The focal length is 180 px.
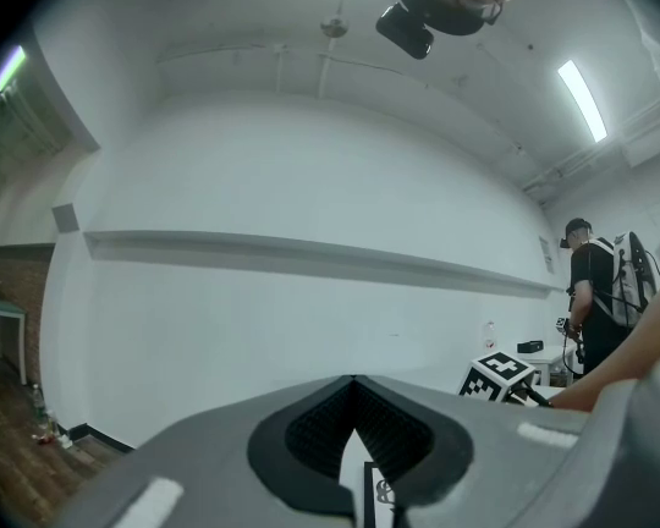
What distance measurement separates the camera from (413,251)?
1.06m

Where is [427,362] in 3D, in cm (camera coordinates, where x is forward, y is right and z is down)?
(98.9, 62.1, 63.4)

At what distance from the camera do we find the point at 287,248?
104.0 cm

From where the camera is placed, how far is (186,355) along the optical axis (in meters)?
0.78

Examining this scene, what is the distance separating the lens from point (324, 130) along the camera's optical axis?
4.209 feet

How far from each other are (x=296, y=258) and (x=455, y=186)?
1.53m

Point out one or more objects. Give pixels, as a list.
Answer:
- person (600,297)

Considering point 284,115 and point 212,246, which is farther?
point 284,115

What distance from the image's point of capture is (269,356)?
86.4 centimetres

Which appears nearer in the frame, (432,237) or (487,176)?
(432,237)

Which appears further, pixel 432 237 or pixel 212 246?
pixel 432 237

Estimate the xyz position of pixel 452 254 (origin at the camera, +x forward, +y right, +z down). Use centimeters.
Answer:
(113.0, 85.6, -7.9)

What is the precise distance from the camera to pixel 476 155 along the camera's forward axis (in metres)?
1.73

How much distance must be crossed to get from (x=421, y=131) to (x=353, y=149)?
1.02m

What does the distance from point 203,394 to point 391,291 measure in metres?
1.22

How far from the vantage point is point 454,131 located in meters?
1.55

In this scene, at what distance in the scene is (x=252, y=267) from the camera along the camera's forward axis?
3.295ft

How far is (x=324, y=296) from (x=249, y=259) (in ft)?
1.54
